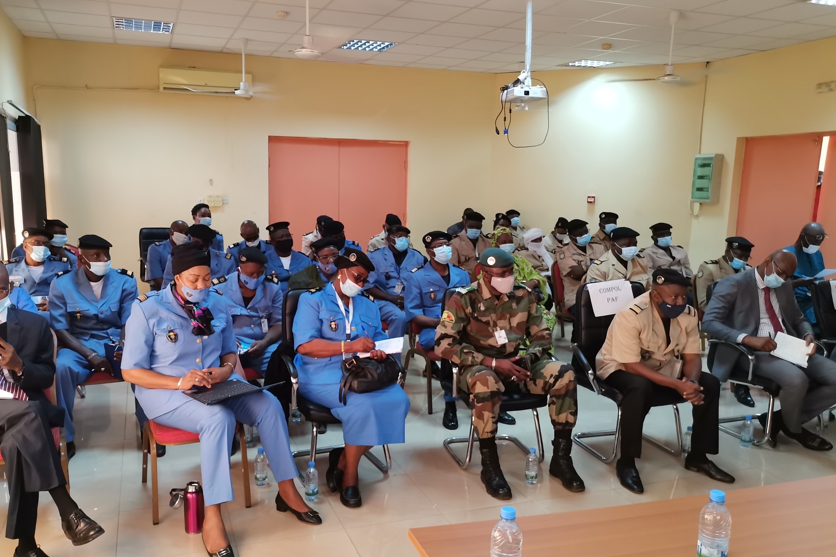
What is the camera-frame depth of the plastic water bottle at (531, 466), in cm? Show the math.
Edges: (533, 447), (531, 485)
Real size across the line of sight ≈ 22.8 cm
Size in the image = √((533 − 531)² + (485 − 447)²) = 38 px
Focal length ≈ 620 px
Distance from the camera = focal length × real size / size in the image = 620 × 22.8 / 38 = 372.0 cm
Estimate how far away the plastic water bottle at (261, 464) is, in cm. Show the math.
Edges: (261, 447), (261, 486)
Real size across the line of sight ≈ 23.0 cm
Size in the image = 486 − 447 = 39 px
Distance from the camera = focal length × real size / size in the image = 620 × 23.0 / 39 = 365.6 cm
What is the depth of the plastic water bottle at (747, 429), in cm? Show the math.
Edges: (748, 414), (746, 447)
Real size across the line of sight ≈ 23.3 cm
Size in the image = √((748 − 746)² + (447 − 414)²) = 33 px
Distance from the camera = focal length × real size / size in the image = 620 × 23.3 / 33 = 437.8 cm
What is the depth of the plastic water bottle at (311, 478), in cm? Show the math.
Edges: (310, 461), (312, 501)
Real size across the line of sight ≈ 22.7 cm
Size in the image = √((312 − 310)² + (501 − 461)²) = 40 px
Distance from the camera = focal length × real size / size in the image = 620 × 22.7 / 40 = 351.9 cm
